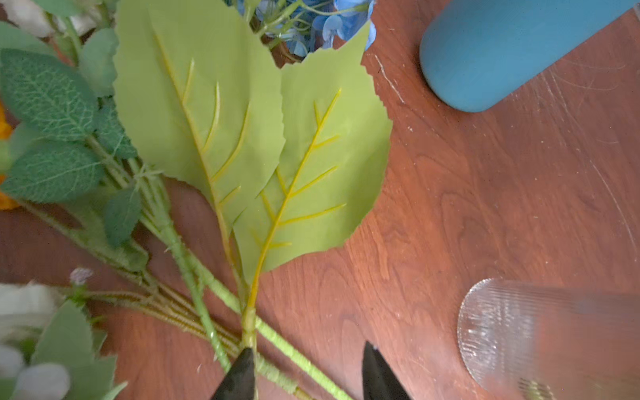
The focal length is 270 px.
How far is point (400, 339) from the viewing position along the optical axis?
8.28 inches

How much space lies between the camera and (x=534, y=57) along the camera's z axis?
216 mm

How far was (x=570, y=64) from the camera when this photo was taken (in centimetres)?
36.4

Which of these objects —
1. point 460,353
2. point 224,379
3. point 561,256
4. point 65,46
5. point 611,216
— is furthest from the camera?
point 611,216

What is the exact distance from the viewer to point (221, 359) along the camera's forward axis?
6.04 inches

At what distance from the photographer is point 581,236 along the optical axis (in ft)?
0.981

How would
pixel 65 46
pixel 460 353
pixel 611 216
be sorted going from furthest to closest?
pixel 611 216
pixel 460 353
pixel 65 46

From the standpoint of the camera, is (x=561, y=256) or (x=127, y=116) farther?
(x=561, y=256)

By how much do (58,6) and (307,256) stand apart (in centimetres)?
21.0

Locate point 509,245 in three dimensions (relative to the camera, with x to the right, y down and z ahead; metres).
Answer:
(0.184, 0.042, 0.265)

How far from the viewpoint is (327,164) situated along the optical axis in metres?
0.153

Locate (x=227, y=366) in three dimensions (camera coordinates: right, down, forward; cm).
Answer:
(-5.5, 9.3, 15.4)

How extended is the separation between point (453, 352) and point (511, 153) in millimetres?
204

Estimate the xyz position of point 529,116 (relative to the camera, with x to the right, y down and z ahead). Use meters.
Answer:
(0.240, -0.089, 0.317)

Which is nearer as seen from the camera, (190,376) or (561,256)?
(190,376)

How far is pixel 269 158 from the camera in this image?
5.75 inches

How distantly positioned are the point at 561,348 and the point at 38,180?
0.316 m

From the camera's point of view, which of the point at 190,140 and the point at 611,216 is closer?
the point at 190,140

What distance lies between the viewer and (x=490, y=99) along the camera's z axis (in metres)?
0.263

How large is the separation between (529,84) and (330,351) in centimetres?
36.1

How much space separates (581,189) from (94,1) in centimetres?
46.9

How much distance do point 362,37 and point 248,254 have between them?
124 mm

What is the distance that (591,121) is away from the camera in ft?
1.151
